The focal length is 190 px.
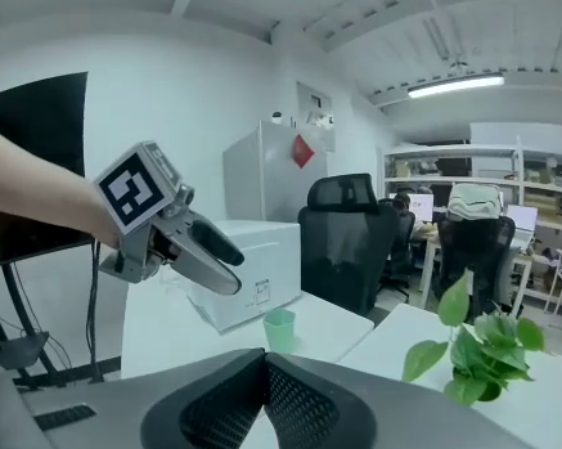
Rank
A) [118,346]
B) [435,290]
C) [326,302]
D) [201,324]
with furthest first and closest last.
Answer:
[435,290]
[118,346]
[326,302]
[201,324]

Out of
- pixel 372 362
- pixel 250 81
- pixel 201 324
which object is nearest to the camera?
pixel 372 362

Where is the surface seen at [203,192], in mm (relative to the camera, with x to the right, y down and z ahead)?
(-545, -240, 1330)

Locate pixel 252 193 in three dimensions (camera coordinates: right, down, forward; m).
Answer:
(-0.157, -0.175, 1.086)

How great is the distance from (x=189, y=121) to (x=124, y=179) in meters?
1.38

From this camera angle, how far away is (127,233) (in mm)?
160

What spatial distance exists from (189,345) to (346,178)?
2.900 ft

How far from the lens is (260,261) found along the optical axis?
49.3 centimetres

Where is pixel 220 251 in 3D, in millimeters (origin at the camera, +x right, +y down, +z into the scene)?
(-91, 40, 281)

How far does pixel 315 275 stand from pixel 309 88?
5.504 ft

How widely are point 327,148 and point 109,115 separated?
1.74 metres

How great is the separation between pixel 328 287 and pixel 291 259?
42.9 cm

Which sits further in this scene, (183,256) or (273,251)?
(273,251)

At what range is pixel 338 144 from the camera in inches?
76.22

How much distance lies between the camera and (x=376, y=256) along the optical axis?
0.75 meters

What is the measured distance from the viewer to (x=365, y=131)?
274.8 cm

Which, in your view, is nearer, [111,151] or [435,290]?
[111,151]

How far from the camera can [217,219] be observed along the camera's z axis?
1.40m

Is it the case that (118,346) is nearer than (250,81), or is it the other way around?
(118,346)

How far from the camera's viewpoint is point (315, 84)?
5.609ft

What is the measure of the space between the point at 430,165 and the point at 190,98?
4209 mm

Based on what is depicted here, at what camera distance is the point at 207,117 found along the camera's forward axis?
4.324 ft

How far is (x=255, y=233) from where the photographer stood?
0.48m
